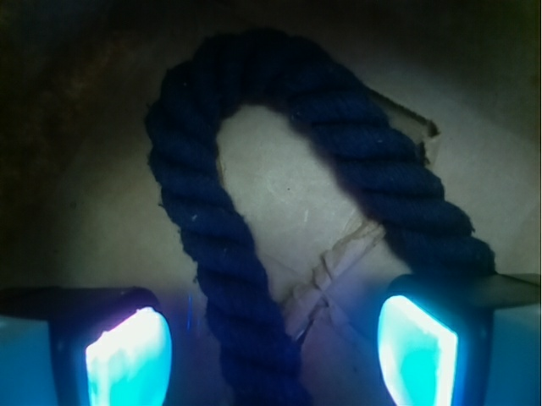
So how far away from us is pixel [369, 130] in this picture? (in centimeters)
I'd say 6.7 cm.

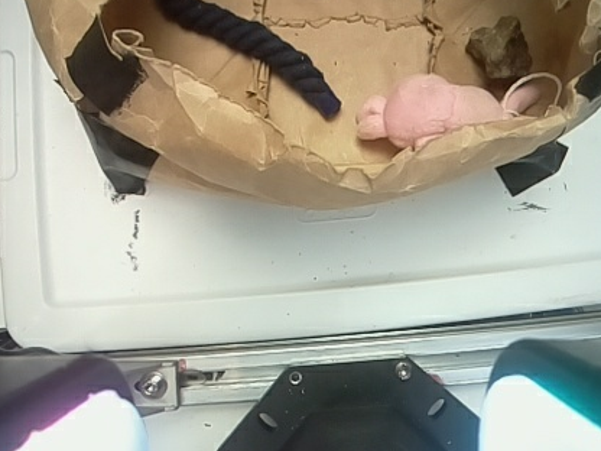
So how far away from us is the metal rail seen at [463, 349] in this picture? (in centimeters)
I'd say 28.1 cm.

